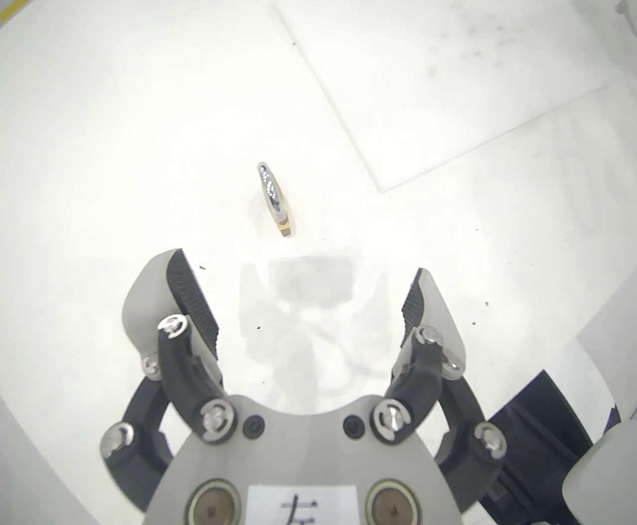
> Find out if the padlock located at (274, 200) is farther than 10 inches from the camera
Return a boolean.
false
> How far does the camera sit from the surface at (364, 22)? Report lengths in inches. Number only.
7.8
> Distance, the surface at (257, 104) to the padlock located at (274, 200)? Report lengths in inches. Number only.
3.8
